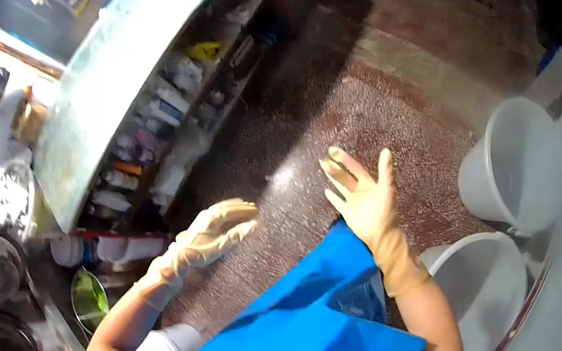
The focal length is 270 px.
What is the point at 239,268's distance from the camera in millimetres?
1426

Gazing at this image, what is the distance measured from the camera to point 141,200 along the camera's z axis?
46.96 inches

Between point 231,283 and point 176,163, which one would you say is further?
point 231,283

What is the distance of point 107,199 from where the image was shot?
105.0cm

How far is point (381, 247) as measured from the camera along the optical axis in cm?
38.2

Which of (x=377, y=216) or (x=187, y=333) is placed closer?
(x=377, y=216)

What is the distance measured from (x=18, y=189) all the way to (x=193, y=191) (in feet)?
3.244

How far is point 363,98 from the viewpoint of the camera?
143.9cm

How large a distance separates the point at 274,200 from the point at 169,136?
64.2cm

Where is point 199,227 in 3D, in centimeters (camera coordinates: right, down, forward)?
(-12.3, 8.0, 39.4)

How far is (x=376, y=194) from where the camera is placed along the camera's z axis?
403 millimetres

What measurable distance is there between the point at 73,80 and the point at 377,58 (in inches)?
68.25

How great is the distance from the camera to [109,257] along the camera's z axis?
1.291 metres

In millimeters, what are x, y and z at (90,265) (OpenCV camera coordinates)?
(-1407, 702, 1578)

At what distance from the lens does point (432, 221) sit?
4.011ft

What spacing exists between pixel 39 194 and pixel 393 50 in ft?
7.936

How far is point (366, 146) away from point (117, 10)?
1484 millimetres

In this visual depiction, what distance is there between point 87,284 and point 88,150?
3.592ft

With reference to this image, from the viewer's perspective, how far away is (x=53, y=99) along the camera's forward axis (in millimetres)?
1054

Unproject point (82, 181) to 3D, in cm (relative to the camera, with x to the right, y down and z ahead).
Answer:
(-75.0, 2.6, 82.4)

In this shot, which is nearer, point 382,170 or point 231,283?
point 382,170
